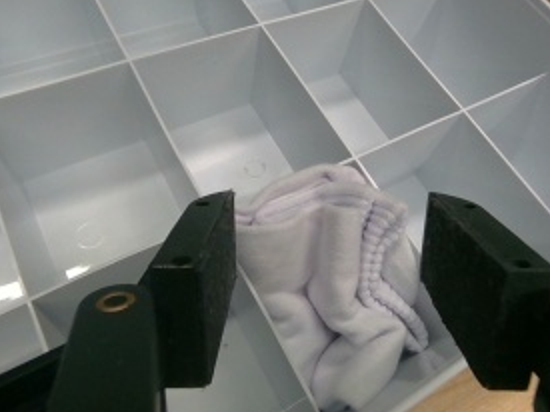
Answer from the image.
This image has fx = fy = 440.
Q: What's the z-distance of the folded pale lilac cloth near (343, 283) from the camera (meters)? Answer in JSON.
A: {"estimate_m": 0.17}
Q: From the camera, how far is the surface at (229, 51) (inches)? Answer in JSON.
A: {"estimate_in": 9}
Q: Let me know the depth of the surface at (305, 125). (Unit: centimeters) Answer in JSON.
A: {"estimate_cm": 23}
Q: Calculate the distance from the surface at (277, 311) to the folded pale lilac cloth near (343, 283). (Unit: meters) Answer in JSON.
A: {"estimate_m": 0.03}
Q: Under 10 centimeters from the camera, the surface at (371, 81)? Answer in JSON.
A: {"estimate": false}
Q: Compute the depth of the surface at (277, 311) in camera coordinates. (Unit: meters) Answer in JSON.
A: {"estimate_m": 0.18}
